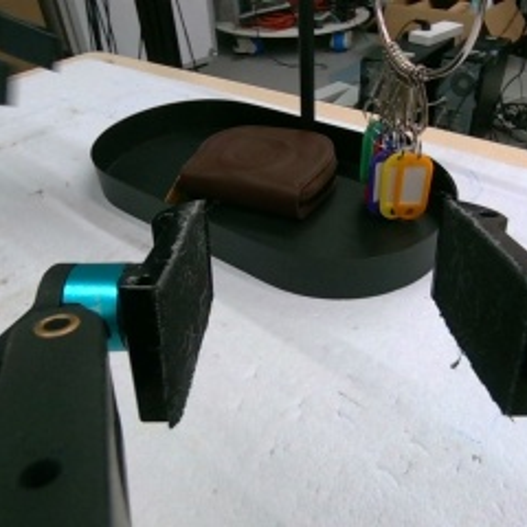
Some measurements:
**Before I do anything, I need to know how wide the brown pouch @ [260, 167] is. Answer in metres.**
0.109

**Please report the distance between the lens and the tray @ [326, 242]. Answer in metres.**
0.316

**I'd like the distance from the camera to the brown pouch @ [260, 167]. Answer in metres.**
0.343

